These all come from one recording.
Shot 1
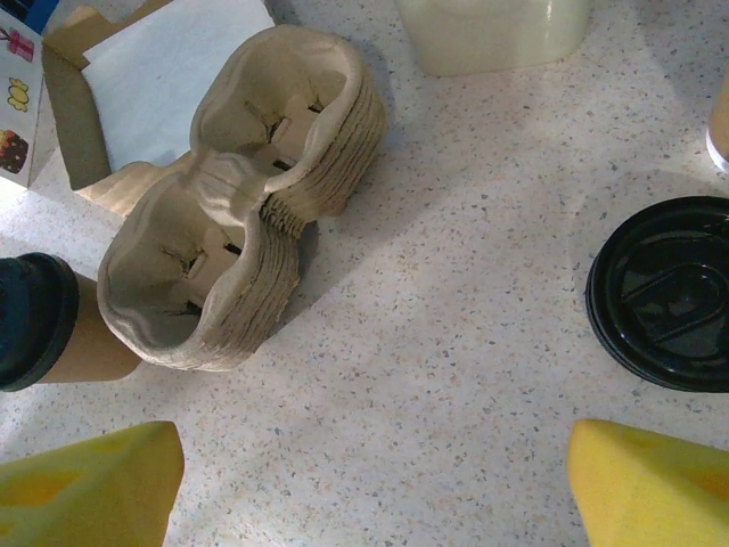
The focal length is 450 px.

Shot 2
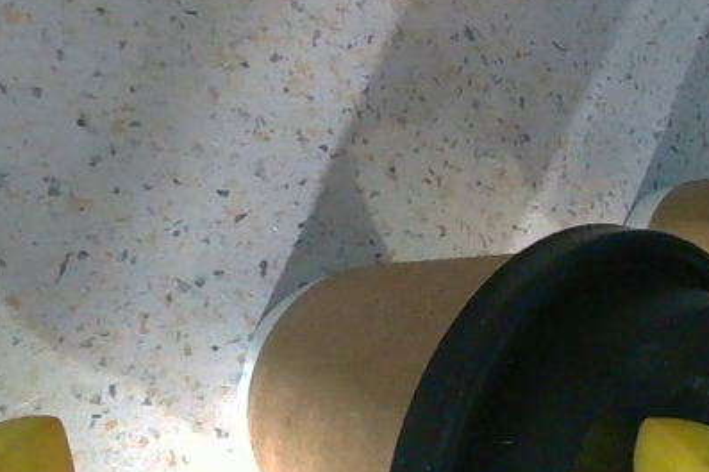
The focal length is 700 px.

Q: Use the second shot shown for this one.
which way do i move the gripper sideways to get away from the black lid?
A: Left.
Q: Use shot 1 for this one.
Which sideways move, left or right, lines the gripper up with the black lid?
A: Left.
